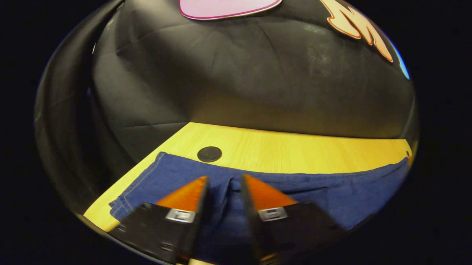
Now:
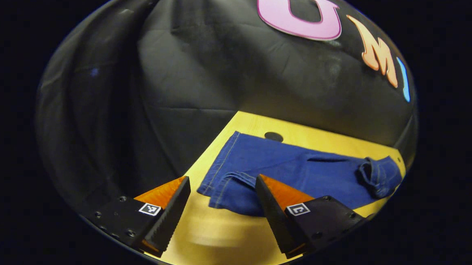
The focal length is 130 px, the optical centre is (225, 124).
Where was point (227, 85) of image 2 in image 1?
[167, 97]
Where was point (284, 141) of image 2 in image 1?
[221, 158]
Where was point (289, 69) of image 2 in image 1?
[222, 63]
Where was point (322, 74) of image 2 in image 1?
[272, 57]
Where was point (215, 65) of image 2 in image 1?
[151, 79]
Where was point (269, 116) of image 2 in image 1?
[222, 125]
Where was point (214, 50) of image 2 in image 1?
[147, 64]
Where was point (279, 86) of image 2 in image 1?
[218, 88]
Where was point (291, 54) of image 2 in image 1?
[221, 43]
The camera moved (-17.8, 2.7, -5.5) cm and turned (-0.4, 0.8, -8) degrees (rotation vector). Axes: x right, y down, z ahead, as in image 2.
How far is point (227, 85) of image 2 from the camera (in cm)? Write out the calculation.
Same point in image 1: (167, 97)
Lens distortion: too large to triangulate
Depth: about 41.8 cm
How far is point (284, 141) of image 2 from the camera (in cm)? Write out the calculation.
Same point in image 1: (221, 158)
Lens distortion: too large to triangulate
Depth: about 30.2 cm
